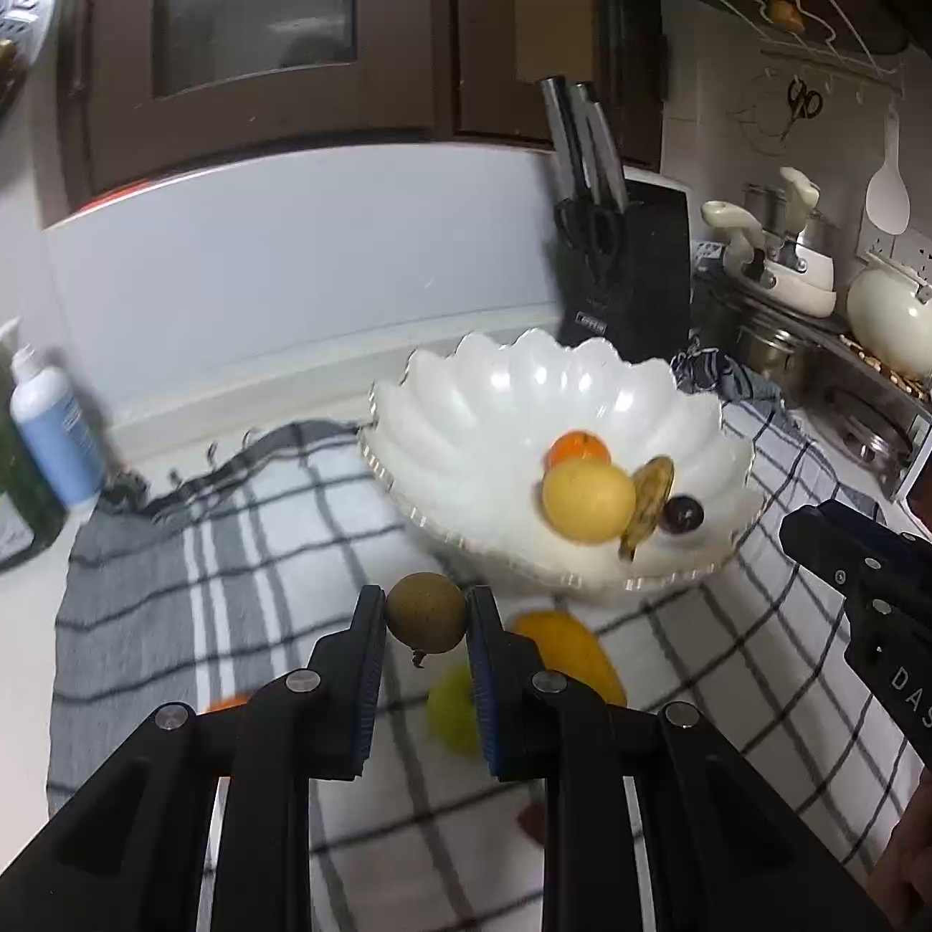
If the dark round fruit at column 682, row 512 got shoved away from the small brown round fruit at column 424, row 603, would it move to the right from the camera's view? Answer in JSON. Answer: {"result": "yes"}
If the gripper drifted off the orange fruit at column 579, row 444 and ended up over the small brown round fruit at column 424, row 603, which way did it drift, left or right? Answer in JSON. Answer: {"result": "left"}
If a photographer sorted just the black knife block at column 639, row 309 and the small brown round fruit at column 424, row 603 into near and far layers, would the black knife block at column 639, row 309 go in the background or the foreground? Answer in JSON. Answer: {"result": "the background"}
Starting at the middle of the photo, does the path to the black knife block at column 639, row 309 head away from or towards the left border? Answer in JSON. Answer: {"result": "away from"}
